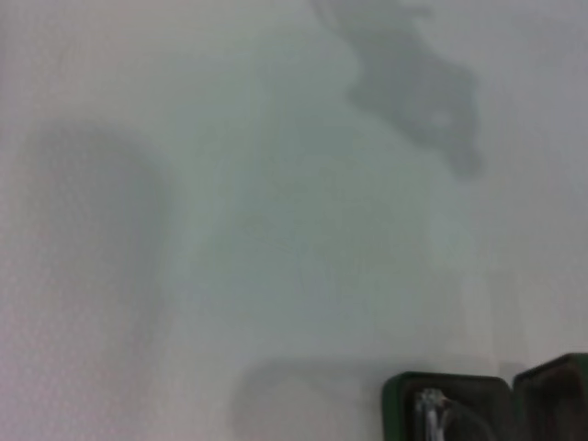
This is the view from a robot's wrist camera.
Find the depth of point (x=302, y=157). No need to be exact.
approximately 295mm

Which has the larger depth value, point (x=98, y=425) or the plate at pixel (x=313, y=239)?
not in frame

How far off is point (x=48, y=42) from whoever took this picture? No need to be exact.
approximately 264mm

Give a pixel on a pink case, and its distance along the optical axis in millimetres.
not found

